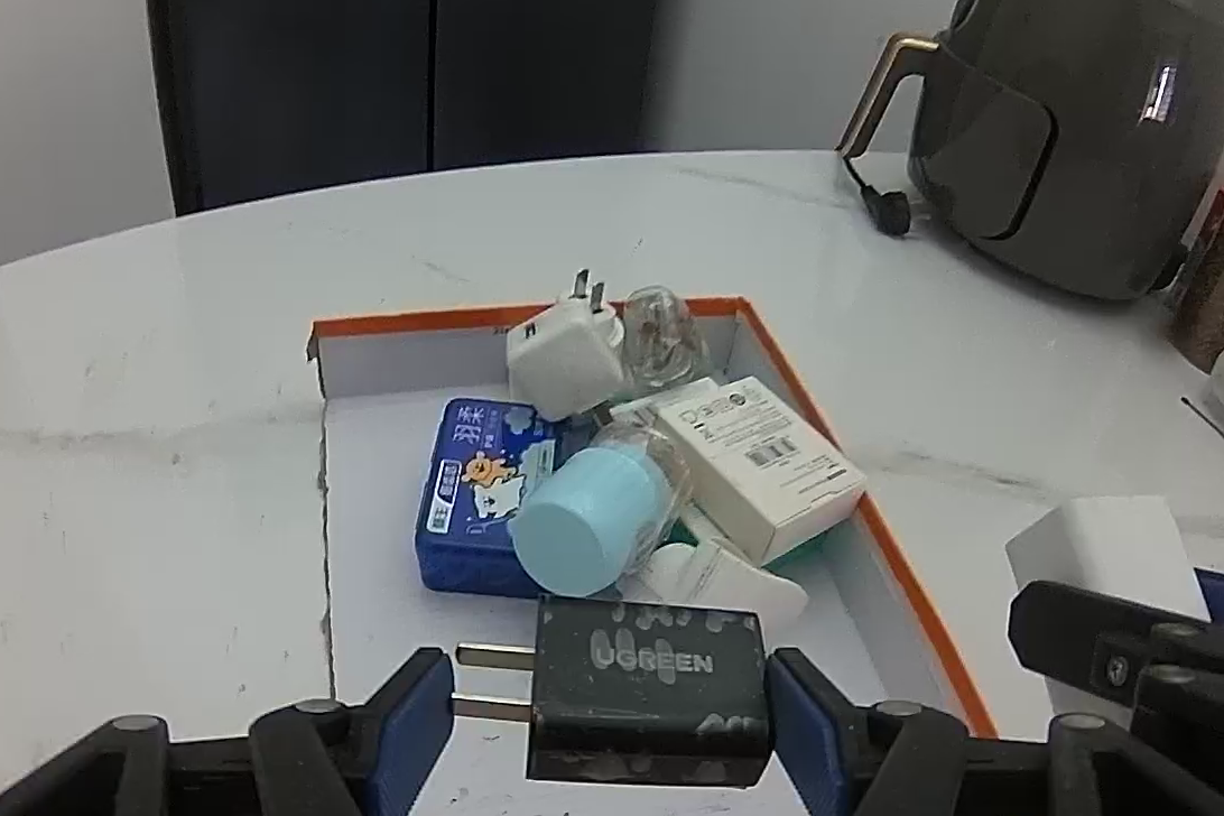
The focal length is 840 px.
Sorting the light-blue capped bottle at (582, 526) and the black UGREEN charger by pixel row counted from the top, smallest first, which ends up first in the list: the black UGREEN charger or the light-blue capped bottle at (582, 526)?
the light-blue capped bottle
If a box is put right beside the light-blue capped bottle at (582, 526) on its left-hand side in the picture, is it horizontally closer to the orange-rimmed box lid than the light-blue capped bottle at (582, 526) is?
no
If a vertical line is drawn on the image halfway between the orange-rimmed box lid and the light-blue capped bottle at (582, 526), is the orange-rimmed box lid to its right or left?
right
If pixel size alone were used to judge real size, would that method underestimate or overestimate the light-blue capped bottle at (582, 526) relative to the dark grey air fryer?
overestimate
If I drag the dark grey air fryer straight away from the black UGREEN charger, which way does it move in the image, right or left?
right
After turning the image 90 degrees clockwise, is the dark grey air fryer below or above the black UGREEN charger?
below
